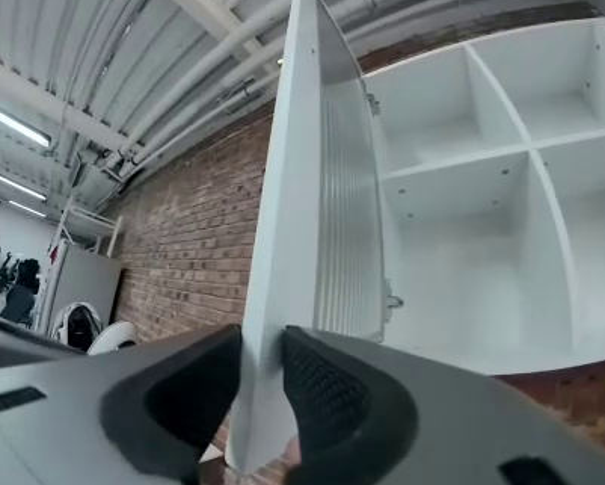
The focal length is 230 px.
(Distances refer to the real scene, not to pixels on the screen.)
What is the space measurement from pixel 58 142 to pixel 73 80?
1577 mm

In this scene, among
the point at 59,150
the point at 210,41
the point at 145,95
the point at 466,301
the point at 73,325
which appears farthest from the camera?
the point at 59,150

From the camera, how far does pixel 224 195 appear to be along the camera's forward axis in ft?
3.89

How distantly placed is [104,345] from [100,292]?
3.454 feet

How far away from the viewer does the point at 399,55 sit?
825mm

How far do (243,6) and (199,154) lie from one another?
1.07m

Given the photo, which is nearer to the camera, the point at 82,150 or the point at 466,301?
the point at 466,301

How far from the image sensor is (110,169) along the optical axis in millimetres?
2026

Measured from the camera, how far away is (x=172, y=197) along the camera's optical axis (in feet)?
5.13

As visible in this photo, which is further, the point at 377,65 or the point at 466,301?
the point at 377,65

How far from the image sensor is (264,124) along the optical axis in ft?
3.92

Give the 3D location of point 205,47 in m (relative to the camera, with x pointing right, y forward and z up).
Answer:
(-0.630, 1.155, 1.350)

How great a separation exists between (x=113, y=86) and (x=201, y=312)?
2153mm

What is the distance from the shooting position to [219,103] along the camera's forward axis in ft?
4.14

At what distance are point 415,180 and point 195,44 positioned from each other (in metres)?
1.73

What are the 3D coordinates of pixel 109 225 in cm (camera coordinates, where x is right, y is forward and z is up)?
(-223.2, 208.4, 14.9)

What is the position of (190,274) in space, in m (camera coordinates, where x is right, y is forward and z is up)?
(-0.595, 1.134, -0.181)

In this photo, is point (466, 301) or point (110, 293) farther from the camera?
point (110, 293)

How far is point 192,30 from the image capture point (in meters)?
1.02

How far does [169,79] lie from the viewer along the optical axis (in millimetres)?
1377

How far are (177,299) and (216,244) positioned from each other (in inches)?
16.10

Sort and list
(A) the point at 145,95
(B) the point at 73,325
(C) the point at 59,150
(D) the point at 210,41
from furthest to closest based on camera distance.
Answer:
(C) the point at 59,150
(A) the point at 145,95
(D) the point at 210,41
(B) the point at 73,325

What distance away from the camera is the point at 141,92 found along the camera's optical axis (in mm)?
1470
